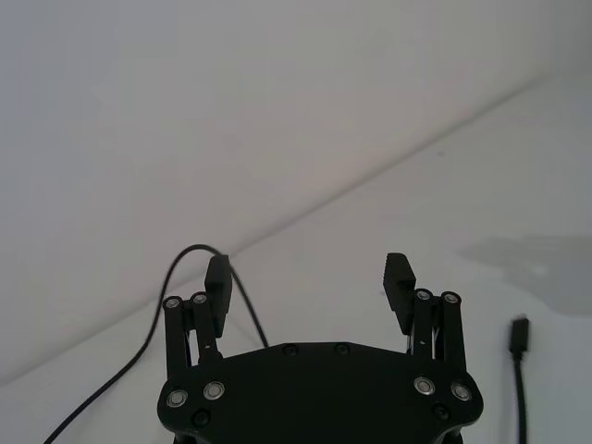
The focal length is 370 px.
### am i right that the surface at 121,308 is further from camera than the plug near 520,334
Yep.

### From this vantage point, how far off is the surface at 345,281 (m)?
0.36 meters.

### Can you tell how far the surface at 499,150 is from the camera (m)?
0.51 meters.

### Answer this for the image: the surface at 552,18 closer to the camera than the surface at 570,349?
Nope.

